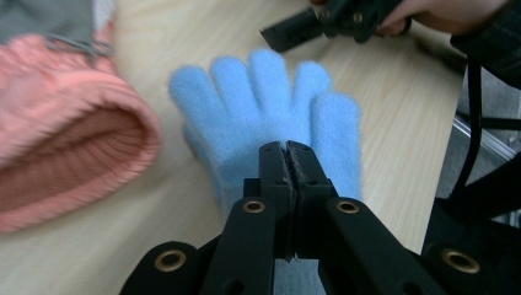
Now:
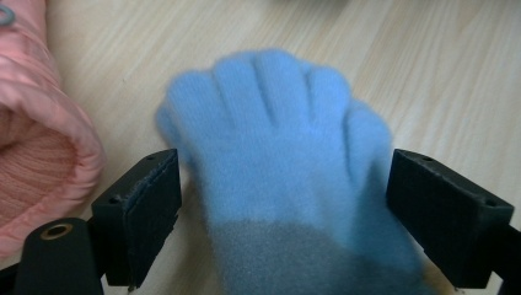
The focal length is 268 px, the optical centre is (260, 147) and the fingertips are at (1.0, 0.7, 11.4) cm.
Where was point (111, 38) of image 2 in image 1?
[152, 65]
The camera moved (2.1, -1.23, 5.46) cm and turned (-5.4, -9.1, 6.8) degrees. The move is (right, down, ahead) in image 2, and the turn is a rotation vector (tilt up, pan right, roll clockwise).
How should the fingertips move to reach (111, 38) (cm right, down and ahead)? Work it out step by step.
Same point in image 1: (152, 65)
Lens distortion: small
Corrected for the turn = (152, 65) rotated by (5.4, 9.1, -6.8) degrees = (186, 52)
Parallax in x = 186 - 111 = 75 px
Pixels from centre = 186 - 260 = -74 px
Depth = (focal length * move right - pixels from centre * move ahead) / parallax = (268 * 2.1 - (-74) * 5.46) / 75 = (562.8 - (-404.04)) / 75 = 966.84 / 75 = 12.9 cm
Right of the camera = (x - centre x) * depth / focal length = (111 - 260) * 12.9 / 268 = -7.2 cm
Down from the camera = (y - centre y) * depth / focal length = (38 - 147) * 12.9 / 268 = -5.2 cm
Offset = (right, down, depth) - fingertips = (-7.2, -5.2, 12.9) - (1.0, 0.7, 11.4) = (-8.2, -5.9, 1.5) cm
If I closed now, would that point be between the fingertips? no
